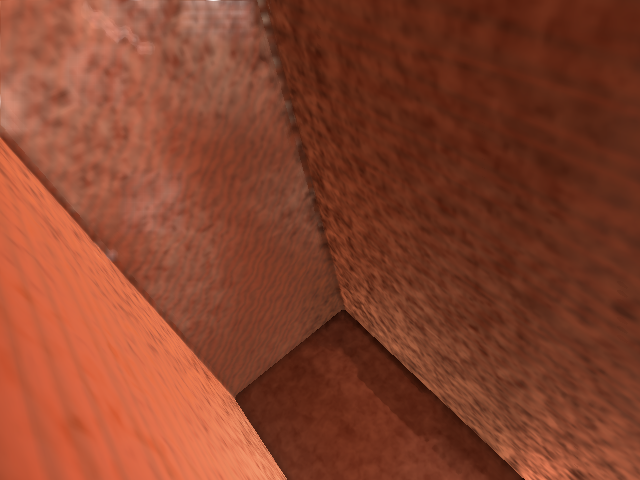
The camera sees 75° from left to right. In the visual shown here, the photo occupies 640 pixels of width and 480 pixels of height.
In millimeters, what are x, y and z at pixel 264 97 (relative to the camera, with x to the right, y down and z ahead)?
(-162, -415, 1204)

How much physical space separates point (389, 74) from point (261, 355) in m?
1.42

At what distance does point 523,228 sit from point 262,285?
1.07m

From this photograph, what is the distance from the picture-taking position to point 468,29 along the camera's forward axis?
63.5cm

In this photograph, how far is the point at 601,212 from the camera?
634 mm

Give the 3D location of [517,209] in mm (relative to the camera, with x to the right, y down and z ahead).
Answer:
(367, -57, 770)

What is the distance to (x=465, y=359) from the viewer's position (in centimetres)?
132.3

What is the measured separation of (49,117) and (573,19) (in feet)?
3.22

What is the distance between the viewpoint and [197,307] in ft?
4.85

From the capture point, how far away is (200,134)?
1140 mm

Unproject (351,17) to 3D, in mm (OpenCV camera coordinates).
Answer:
(63, -445, 828)

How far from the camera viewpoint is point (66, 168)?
3.195ft

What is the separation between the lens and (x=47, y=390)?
1.050 ft

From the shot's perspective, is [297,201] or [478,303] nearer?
[478,303]

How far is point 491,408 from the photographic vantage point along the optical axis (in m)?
1.38

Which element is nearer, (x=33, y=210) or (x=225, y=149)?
(x=33, y=210)

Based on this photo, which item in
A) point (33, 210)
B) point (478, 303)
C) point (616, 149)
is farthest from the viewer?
point (478, 303)

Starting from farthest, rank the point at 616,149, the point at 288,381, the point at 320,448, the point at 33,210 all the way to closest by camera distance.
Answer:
the point at 288,381, the point at 320,448, the point at 33,210, the point at 616,149

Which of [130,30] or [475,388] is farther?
[475,388]

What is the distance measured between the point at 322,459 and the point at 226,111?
1.38 m

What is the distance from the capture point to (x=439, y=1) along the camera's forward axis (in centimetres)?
64.7

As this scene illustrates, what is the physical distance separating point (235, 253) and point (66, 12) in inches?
32.77

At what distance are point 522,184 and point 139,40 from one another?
863 millimetres
